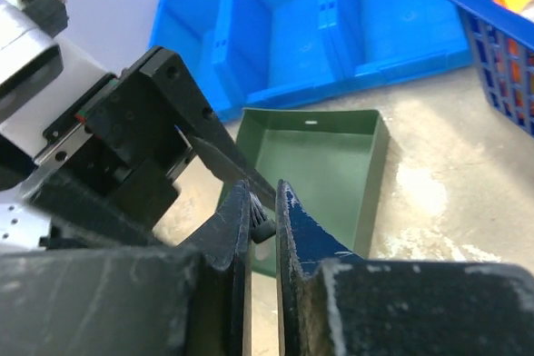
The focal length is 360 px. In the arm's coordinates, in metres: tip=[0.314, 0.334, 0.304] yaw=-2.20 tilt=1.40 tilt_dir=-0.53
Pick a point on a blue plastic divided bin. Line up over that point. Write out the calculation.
Blue plastic divided bin: at (327, 10)
Where the gripper would land: (399, 279)
Error right in the image: about -0.010 m
Error up in the image: about 0.276 m
Image right, in the arm's axes = (cos(yaw), sin(yaw)) = (cos(-2.20), sin(-2.20)) = (-0.589, -0.808)
Image up, in the arm's axes = (-sin(yaw), cos(yaw)) = (0.808, -0.589)
Move = error right * image right + error up * image up = -0.010 * (-0.589, -0.808) + 0.276 * (0.808, -0.589) = (0.229, -0.154) m
Goal = tip + move = (0.314, 0.334) + (0.229, -0.154) = (0.543, 0.180) m
Distance to move = sqrt(0.229^2 + (-0.154)^2) = 0.276 m
Lined up already (within 0.02 m)? 0.276 >= 0.02, so no
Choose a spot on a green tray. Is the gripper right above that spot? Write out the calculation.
Green tray: at (329, 153)
Where the gripper would land: (399, 279)
Error right in the image: about -0.061 m
Error up in the image: about 0.157 m
Image right, in the arm's axes = (cos(yaw), sin(yaw)) = (cos(-2.20), sin(-2.20)) = (-0.589, -0.808)
Image up, in the arm's axes = (-sin(yaw), cos(yaw)) = (0.808, -0.589)
Move = error right * image right + error up * image up = -0.061 * (-0.589, -0.808) + 0.157 * (0.808, -0.589) = (0.163, -0.043) m
Goal = tip + move = (0.314, 0.334) + (0.163, -0.043) = (0.477, 0.291) m
Distance to move = sqrt(0.163^2 + (-0.043)^2) = 0.169 m
Lined up (within 0.02 m)? 0.169 >= 0.02, so no
